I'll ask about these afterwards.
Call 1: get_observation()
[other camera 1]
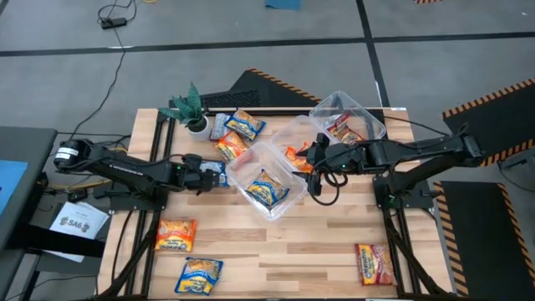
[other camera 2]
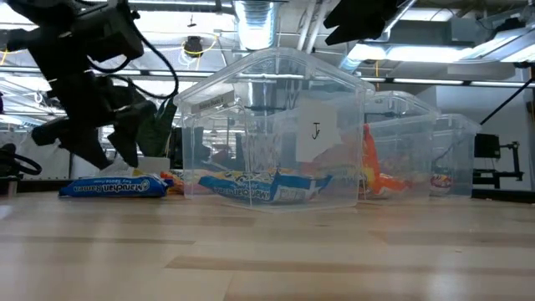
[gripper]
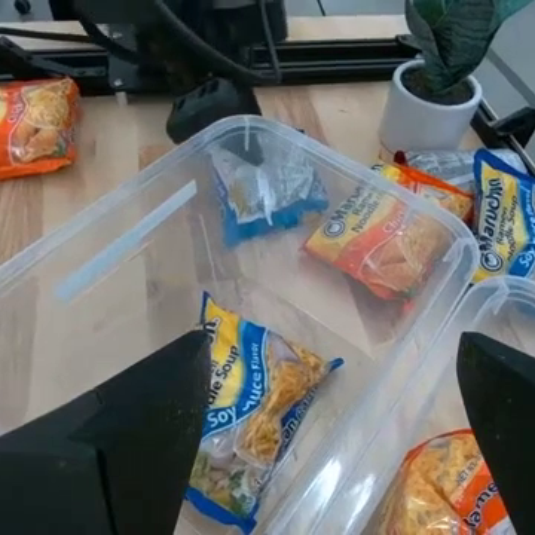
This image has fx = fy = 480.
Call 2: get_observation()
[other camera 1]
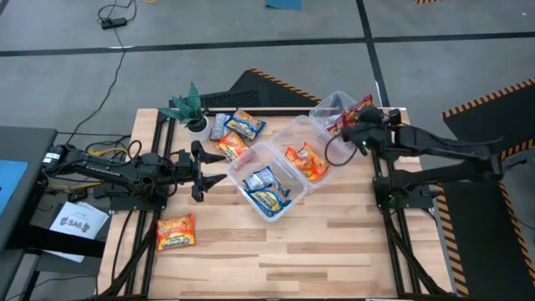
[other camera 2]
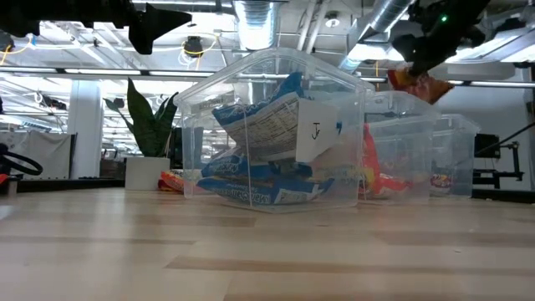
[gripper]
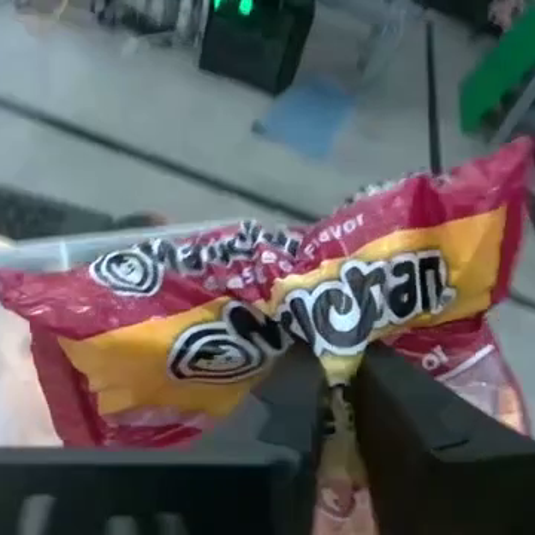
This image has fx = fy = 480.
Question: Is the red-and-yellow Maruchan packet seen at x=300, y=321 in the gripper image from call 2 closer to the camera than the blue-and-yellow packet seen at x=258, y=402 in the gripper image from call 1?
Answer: Yes.

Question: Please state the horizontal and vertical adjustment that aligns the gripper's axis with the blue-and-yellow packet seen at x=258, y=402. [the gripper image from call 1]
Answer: Left: 3 cm, down: 12 cm.

